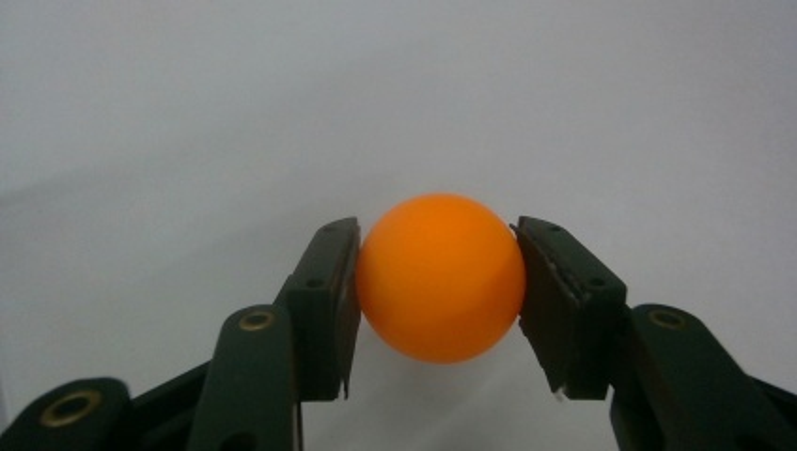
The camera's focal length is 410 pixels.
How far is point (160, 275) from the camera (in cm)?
14.5
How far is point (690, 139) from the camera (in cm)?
20.1
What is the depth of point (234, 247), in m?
0.152
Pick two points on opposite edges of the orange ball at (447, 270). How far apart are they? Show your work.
Real size ≈ 3.5 cm
Opposite edges: (382, 336), (499, 219)
Apparent size = √((499 − 382)² + (336 − 219)²) = 165 px
